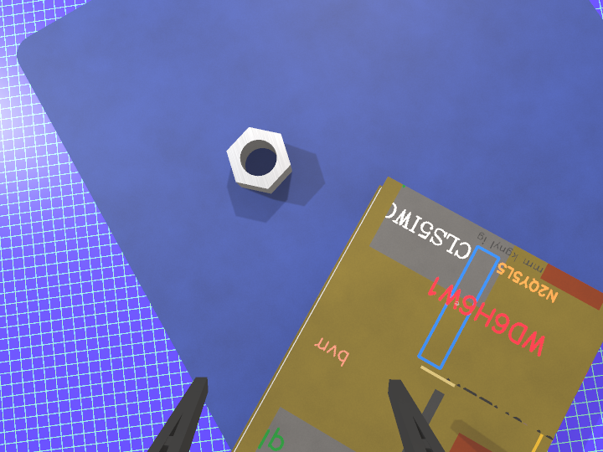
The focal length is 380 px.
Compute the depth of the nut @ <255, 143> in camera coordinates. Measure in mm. 266 mm
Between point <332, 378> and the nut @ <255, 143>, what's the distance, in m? 0.162 m
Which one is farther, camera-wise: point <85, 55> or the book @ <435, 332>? point <85, 55>
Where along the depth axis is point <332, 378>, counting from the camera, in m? 0.235 m
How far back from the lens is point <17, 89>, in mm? 288 mm
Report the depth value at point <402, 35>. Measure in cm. 28.2 cm
